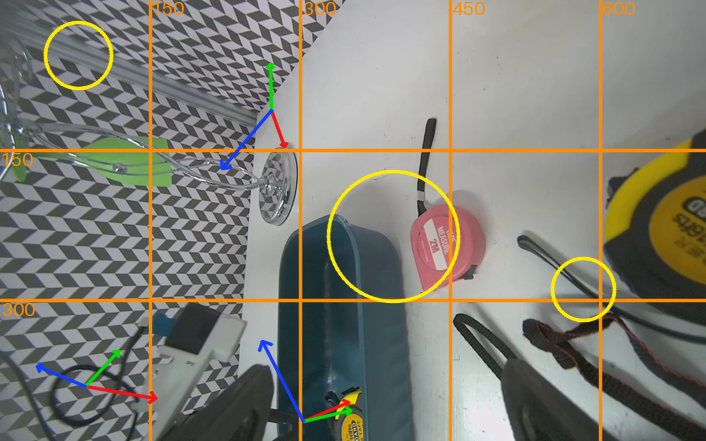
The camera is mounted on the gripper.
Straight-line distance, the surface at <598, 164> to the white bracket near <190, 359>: 0.296m.
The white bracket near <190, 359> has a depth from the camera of 0.181m.
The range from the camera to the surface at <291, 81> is 0.515m.
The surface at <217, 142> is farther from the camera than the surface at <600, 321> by 0.502m.
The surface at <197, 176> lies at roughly 0.393m from the camera.
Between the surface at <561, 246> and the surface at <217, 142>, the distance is 0.731m.
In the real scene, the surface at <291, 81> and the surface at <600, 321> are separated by 0.583m, point to point.
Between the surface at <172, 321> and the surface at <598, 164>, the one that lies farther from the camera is the surface at <172, 321>.
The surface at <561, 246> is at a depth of 0.154m.
